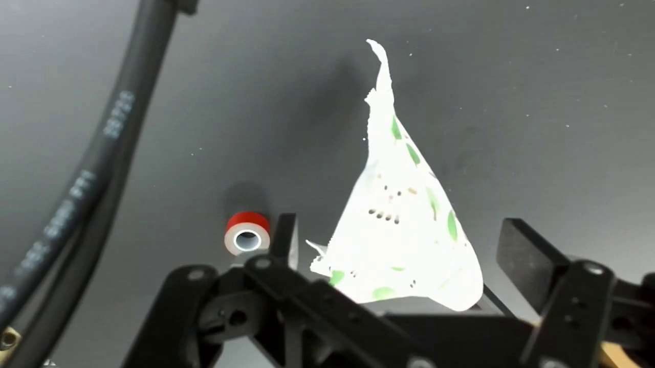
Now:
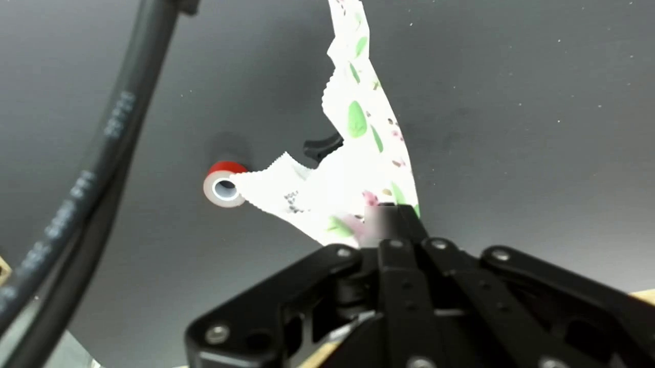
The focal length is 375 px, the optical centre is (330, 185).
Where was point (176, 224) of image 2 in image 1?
hidden
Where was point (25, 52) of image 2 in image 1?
[33, 137]
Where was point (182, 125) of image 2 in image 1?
[197, 184]
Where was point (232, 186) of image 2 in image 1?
[253, 235]
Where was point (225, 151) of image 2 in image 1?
[242, 202]
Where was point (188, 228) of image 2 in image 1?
hidden
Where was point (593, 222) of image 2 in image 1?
[613, 216]
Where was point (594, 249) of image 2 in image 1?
[618, 242]
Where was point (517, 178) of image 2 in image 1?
[533, 185]
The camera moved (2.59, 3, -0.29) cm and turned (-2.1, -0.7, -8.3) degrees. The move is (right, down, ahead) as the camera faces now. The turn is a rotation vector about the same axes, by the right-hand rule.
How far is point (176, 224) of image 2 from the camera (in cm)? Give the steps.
In image 1: hidden, so can't triangulate
Estimated depth ≈ 50.3 cm
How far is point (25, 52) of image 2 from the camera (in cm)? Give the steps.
In image 1: (33, 137)
Lens distortion: small
With the camera's turn undone = (33, 137) rotated by (2.1, 0.7, 8.3) degrees = (49, 81)
Shift in y = 81 - 52 = 29 px
Pixels from centre = 81 - 185 = -104 px
Depth = (focal length * move down - pixels from centre * move ahead) / shift = (375 * 3 - (-104) * (-0.29)) / 29 = (1125 - 30.16) / 29 = 1094.84 / 29 = 37.8 cm
